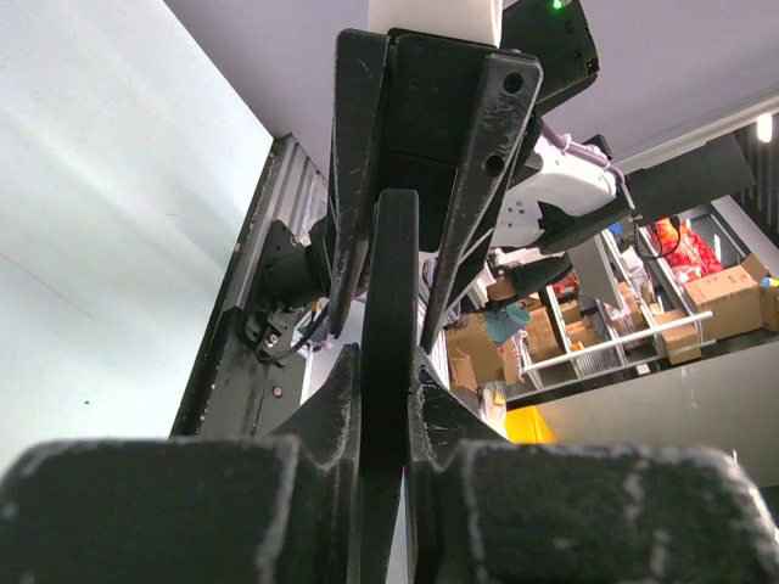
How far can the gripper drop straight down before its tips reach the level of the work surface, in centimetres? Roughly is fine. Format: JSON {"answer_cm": 26}
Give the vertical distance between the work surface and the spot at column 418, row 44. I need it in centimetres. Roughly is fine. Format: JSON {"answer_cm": 30}
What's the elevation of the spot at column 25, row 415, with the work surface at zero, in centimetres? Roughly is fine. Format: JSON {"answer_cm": 0}
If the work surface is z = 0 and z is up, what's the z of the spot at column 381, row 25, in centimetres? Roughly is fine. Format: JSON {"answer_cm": 29}
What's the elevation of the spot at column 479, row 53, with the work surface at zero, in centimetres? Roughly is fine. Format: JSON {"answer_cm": 32}
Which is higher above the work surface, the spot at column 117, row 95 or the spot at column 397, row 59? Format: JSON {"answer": "spot at column 397, row 59"}
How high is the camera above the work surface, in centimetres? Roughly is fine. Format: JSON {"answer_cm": 32}
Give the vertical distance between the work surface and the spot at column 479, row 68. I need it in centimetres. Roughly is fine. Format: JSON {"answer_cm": 32}
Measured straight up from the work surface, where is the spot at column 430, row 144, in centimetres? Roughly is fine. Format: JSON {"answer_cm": 29}
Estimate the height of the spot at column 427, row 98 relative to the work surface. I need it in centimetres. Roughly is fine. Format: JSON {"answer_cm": 29}
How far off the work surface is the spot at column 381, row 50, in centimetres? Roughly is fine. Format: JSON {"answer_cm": 29}
